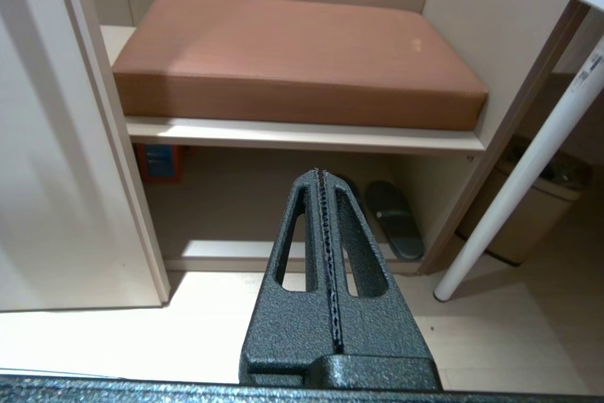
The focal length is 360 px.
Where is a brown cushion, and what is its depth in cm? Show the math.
Location: (278, 60)
Edges: (121, 53), (468, 69)
Size in pixels = √((468 - 121)² + (69 - 53)²) = 347 px
Physical size ≈ 68.0 cm
Distance from the camera = focal length · physical size / size in pixels = 360 · 68.0 / 347 = 70.5 cm
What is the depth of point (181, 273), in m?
0.941
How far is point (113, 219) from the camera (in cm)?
65.2
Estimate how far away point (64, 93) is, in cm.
47.9
